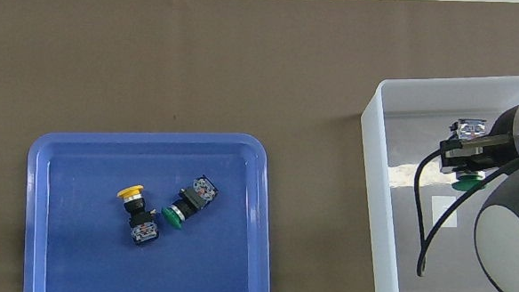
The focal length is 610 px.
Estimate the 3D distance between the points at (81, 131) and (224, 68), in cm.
23.5
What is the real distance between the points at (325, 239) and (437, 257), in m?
0.16
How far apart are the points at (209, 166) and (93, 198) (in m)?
0.17
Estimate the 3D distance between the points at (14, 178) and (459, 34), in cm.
70.4
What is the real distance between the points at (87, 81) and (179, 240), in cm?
27.4
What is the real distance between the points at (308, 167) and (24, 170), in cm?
41.5
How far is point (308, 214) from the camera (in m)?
0.89
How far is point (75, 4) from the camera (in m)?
0.93
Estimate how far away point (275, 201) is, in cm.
88.1
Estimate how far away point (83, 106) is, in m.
0.90
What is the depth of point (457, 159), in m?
0.64
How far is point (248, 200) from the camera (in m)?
0.88
